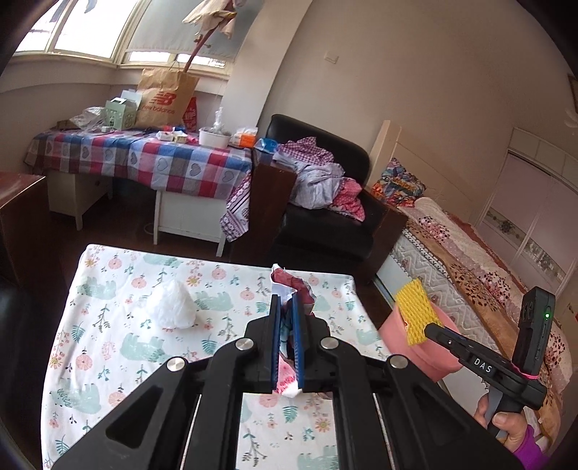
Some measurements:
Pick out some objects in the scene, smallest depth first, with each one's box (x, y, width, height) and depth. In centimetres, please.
1. white cotton ball: [146, 279, 52, 50]; 22.9 cm
2. pink bucket: [379, 303, 83, 79]; 28.9 cm
3. plaid tablecloth: [25, 131, 226, 69]; 73.5 cm
4. brown paper bag: [135, 68, 64, 60]; 87.4 cm
5. white plastic container: [199, 129, 31, 20]; 95.8 cm
6. black leather armchair: [266, 114, 141, 167]; 110.8 cm
7. pile of clothes: [220, 137, 145, 105]; 114.2 cm
8. colorful pillow: [372, 157, 54, 50]; 154.0 cm

